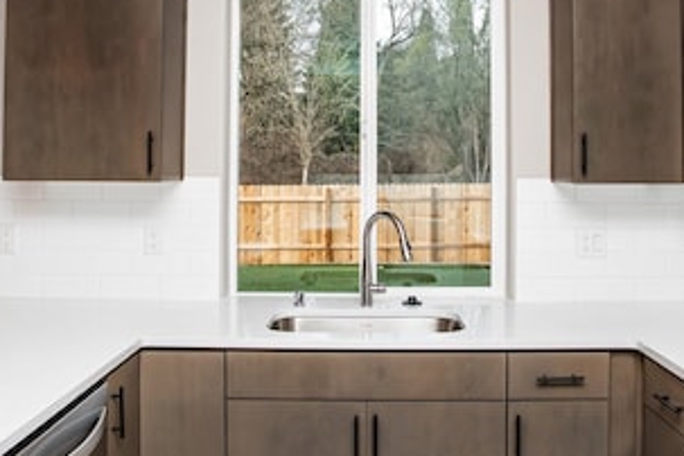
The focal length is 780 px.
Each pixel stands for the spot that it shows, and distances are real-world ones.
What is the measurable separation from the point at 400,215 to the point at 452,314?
51 centimetres

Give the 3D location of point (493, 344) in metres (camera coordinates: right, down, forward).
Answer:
(0.45, 0.34, 2.33)

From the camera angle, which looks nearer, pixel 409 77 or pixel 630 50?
pixel 630 50

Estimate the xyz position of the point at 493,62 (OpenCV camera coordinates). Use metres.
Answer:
(0.60, -0.65, 2.98)

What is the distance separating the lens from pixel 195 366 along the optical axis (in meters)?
2.40

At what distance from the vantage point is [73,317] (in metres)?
2.65

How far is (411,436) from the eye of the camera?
238 cm

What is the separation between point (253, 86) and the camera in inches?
121

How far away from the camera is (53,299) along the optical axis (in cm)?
297

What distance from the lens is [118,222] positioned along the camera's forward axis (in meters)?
2.96

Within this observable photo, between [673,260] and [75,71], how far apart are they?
2255mm

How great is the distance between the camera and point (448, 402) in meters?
2.37

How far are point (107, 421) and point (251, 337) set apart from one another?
1.56 feet

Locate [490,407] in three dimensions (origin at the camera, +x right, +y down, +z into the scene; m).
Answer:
(0.45, 0.53, 2.36)

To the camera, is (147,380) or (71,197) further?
(71,197)

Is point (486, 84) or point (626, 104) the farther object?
point (486, 84)

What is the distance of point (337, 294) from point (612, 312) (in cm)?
102

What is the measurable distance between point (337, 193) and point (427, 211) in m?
0.36

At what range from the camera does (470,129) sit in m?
3.03

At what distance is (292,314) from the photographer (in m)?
2.78

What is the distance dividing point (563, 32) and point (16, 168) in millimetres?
1941
